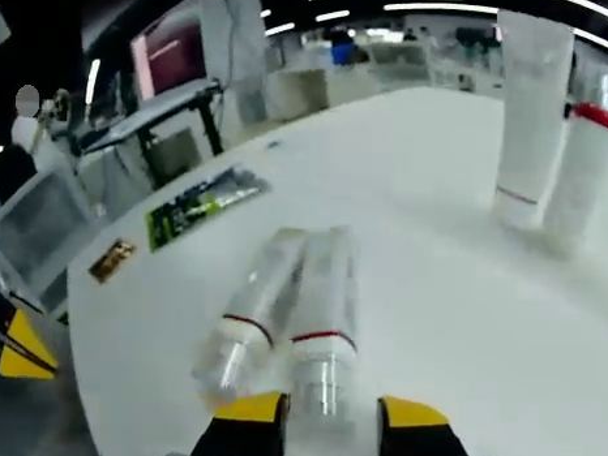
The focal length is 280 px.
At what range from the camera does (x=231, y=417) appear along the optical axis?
0.07 m

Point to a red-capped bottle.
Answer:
(577,171)

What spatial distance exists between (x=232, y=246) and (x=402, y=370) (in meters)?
0.17

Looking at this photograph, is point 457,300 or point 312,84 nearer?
point 457,300

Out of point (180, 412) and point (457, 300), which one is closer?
point (180, 412)

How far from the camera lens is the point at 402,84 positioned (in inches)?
63.74

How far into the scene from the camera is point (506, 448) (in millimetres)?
71

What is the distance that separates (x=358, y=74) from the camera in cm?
224.8

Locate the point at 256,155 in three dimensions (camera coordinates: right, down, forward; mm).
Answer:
(-78, -119, 437)

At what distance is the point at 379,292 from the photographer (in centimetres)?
17.0

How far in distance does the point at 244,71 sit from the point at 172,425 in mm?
4277

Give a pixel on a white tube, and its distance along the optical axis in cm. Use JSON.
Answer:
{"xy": [531, 114], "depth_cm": 13.3}

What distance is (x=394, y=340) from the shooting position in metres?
0.14

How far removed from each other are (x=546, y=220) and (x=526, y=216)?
0.02m

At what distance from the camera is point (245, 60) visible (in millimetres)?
3470

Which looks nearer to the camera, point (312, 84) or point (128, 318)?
point (128, 318)

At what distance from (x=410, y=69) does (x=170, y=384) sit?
1941 mm

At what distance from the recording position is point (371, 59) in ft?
5.30

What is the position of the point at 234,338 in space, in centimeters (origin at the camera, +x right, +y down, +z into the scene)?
(-3.7, 5.6, 13.2)
